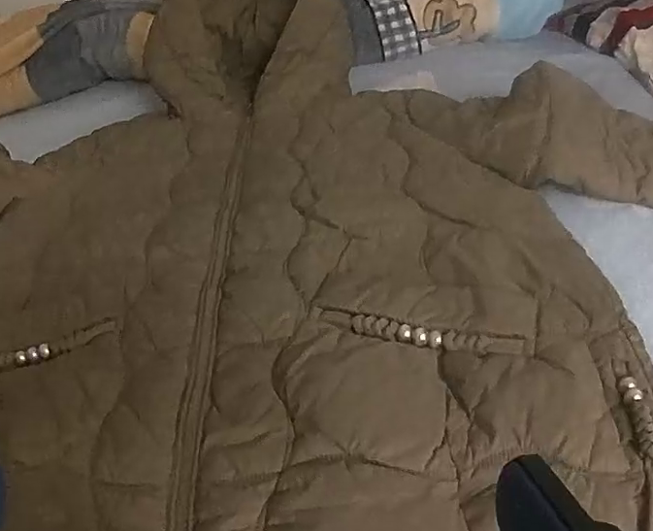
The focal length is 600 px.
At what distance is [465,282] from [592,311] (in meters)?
0.09

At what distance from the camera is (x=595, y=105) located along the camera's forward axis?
56.5 centimetres

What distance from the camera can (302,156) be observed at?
574 millimetres

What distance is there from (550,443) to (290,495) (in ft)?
0.44

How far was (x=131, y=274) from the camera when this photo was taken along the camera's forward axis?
1.402ft

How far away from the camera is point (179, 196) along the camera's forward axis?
0.52 metres

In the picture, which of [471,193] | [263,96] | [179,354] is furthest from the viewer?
[263,96]

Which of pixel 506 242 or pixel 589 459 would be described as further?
pixel 506 242

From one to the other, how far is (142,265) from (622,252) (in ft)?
1.26

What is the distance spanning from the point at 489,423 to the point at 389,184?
262 mm

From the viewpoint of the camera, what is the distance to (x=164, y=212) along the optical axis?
0.50 meters

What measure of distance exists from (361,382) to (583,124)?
0.36m

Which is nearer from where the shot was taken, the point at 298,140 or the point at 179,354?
the point at 179,354

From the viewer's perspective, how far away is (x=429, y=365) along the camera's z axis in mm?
333

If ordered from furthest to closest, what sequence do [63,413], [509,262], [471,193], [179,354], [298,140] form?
[298,140] → [471,193] → [509,262] → [179,354] → [63,413]

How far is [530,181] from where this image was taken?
0.50m

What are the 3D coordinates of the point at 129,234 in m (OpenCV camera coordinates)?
(-0.160, -0.026, 0.469)

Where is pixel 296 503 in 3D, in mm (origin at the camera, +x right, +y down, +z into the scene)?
(-13, 113, 270)

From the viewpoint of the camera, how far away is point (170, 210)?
501 mm

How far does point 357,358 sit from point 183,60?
1.658ft

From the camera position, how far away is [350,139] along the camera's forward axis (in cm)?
59.1

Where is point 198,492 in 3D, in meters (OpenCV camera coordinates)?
(-0.063, 0.115, 0.281)
